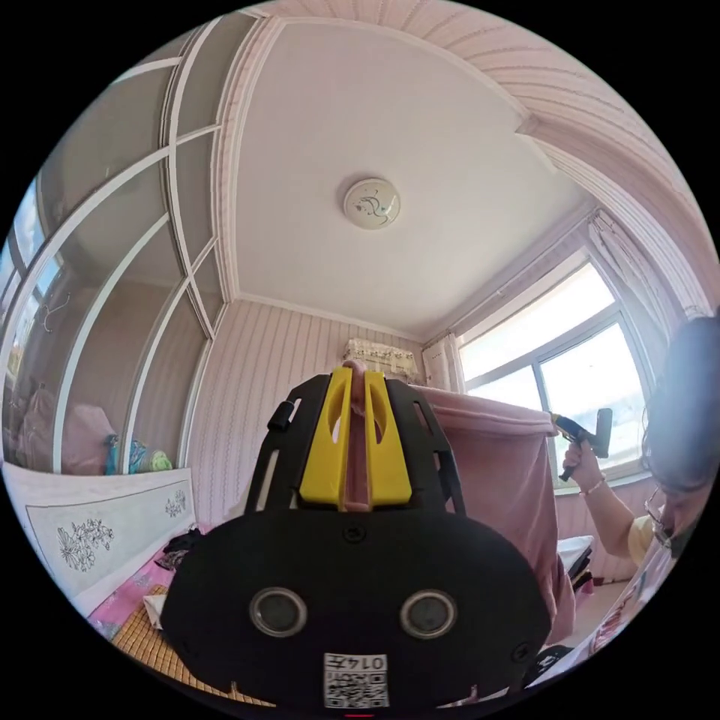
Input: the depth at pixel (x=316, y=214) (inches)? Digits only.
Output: 70
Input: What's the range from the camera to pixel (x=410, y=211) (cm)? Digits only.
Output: 173
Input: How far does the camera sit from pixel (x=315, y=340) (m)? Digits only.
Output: 2.78
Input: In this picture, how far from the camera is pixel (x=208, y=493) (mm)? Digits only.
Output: 1606
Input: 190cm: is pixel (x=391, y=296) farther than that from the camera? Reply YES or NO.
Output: YES
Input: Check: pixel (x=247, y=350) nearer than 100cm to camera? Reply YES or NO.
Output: NO
